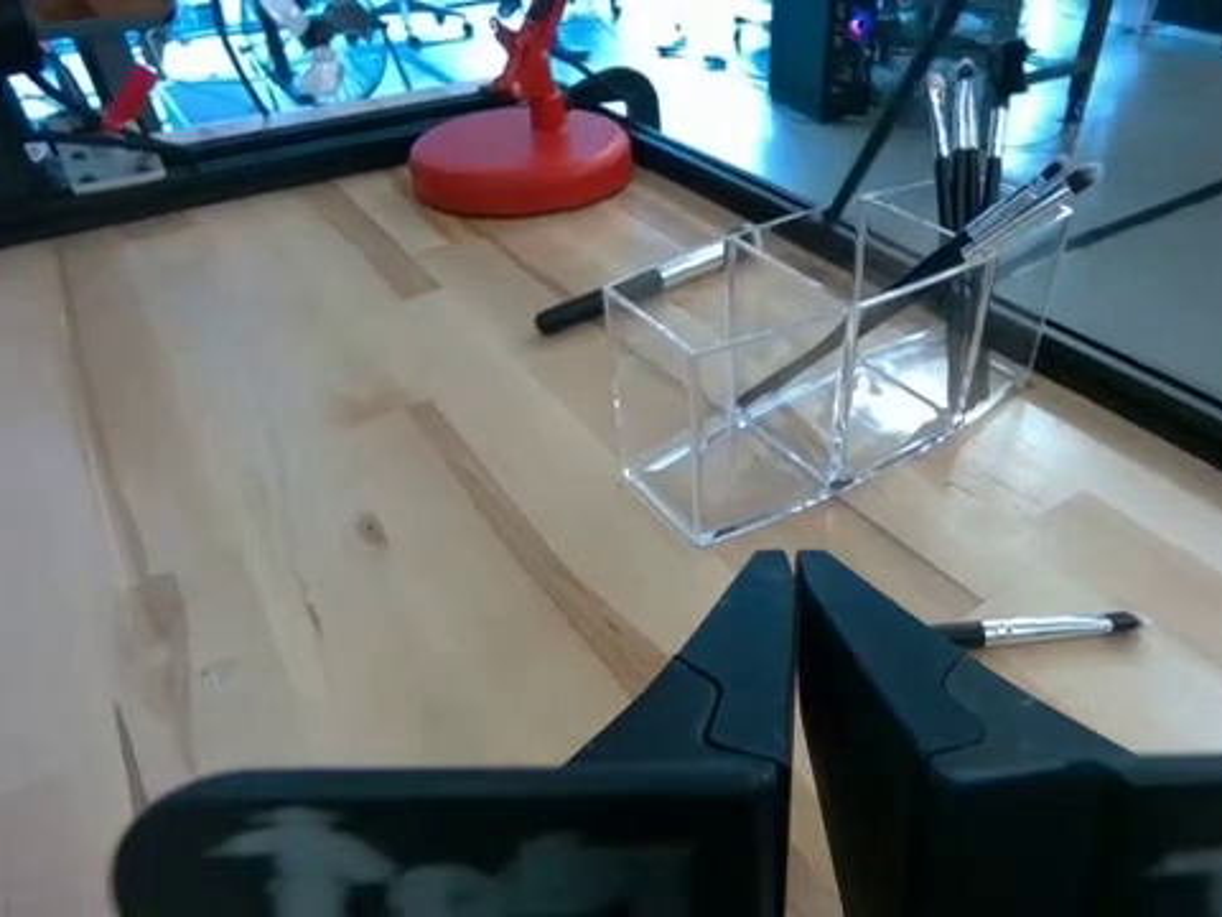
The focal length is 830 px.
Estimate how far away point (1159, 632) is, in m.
0.260
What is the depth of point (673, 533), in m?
0.295
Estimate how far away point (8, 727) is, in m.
0.232
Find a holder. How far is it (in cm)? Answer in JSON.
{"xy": [734, 462], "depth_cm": 32.6}
